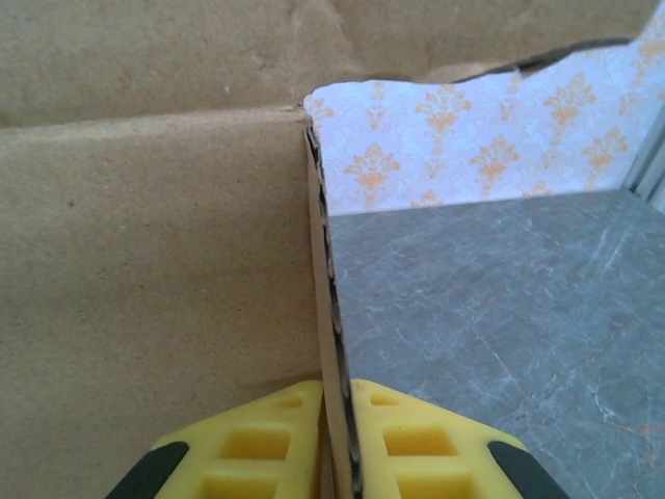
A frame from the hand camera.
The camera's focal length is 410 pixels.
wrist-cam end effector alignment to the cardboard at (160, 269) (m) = left: 0.037, then up: 0.031
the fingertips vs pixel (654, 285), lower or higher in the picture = lower
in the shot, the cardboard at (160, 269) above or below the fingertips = above
